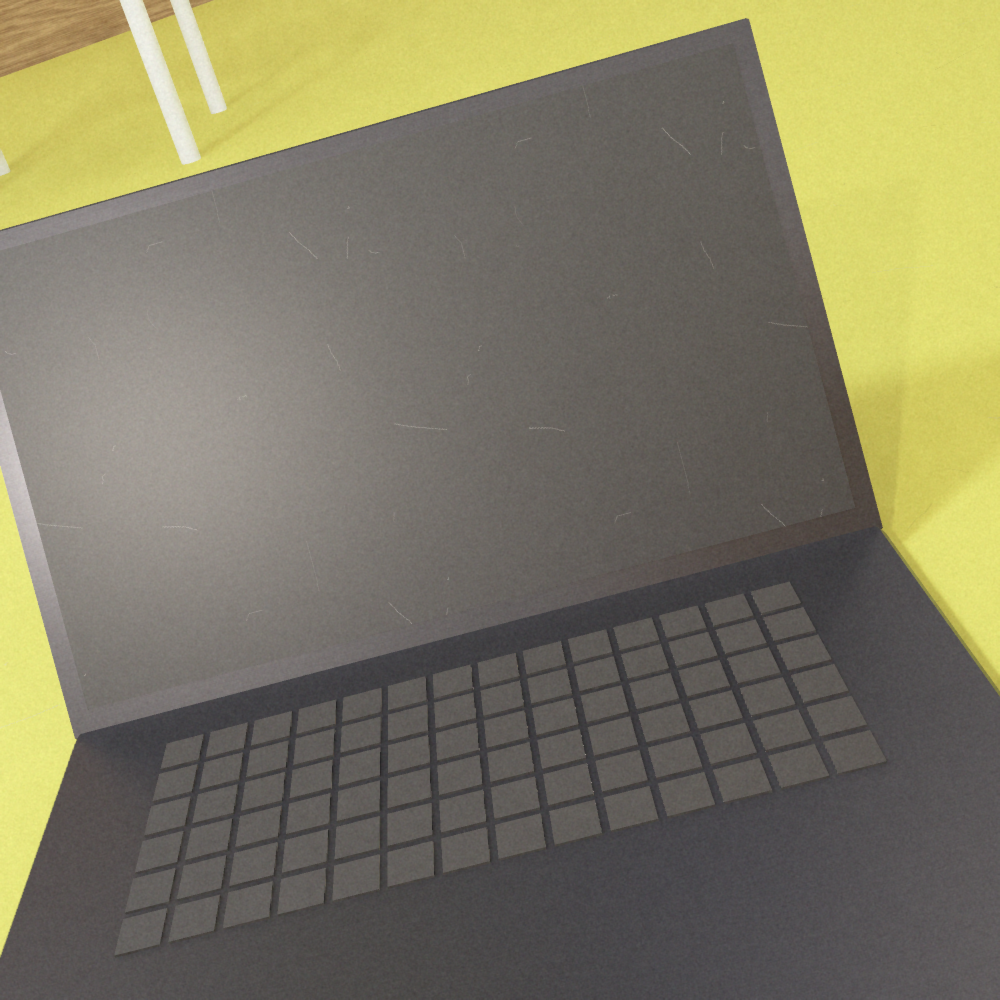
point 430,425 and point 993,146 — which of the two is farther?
point 993,146

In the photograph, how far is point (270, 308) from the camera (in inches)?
20.78

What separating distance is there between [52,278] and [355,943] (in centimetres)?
30.9

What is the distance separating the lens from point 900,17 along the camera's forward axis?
1.38m

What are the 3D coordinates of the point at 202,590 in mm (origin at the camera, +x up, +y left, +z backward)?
(-39, 127, -532)

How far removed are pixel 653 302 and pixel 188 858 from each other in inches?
11.23

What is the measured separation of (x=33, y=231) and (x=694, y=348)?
28.6 cm

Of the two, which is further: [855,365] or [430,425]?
[855,365]

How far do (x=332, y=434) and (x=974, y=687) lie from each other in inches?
10.68

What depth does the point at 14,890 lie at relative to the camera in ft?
1.56

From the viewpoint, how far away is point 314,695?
1.696 feet

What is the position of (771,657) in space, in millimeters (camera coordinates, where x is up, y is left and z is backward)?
(-58, -101, -461)

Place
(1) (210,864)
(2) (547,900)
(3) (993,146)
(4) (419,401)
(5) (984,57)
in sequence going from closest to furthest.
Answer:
(2) (547,900)
(1) (210,864)
(4) (419,401)
(3) (993,146)
(5) (984,57)

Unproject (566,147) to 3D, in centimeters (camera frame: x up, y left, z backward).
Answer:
(14.8, -2.8, -52.0)

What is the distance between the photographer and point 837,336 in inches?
28.14

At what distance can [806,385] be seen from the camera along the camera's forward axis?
0.52 meters

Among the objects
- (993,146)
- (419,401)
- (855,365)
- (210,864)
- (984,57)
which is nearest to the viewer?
(210,864)

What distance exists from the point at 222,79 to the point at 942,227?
1910 mm

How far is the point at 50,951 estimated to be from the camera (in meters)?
0.43

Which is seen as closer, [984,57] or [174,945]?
[174,945]

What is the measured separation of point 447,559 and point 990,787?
0.23 meters

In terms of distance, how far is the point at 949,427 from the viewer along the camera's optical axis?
596mm

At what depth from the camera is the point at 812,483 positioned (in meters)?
0.52
